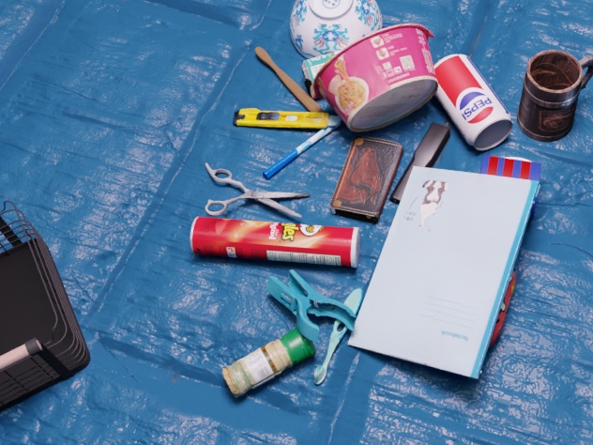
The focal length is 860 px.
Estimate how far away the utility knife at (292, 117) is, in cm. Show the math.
Edge pixels: (233, 116), (338, 121)
Physical size across the line of sight ≈ 15.1 cm
Size in the image = √((338 − 233)² + (121 − 116)²) = 105 px
Depth = focal length × physical size / size in the image = 860 × 15.1 / 105 = 123.7 cm
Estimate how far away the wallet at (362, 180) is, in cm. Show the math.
Edge pixels: (381, 138), (352, 216)
Physical size across the line of sight ≈ 11.4 cm
Size in the image = √((381 − 352)² + (216 − 138)²) = 83 px
Depth = focal length × physical size / size in the image = 860 × 11.4 / 83 = 118.1 cm
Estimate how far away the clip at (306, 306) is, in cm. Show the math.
Edge pixels: (270, 277), (351, 329)
Physical size across the line of sight ≈ 12.0 cm
Size in the image = √((351 − 270)² + (329 − 277)²) = 96 px
Depth = focal length × physical size / size in the image = 860 × 12.0 / 96 = 107.5 cm
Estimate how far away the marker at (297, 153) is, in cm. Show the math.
Edge pixels: (263, 178), (340, 120)
Physical size across the line of sight ≈ 13.5 cm
Size in the image = √((340 − 263)² + (178 − 120)²) = 96 px
Depth = focal length × physical size / size in the image = 860 × 13.5 / 96 = 120.9 cm
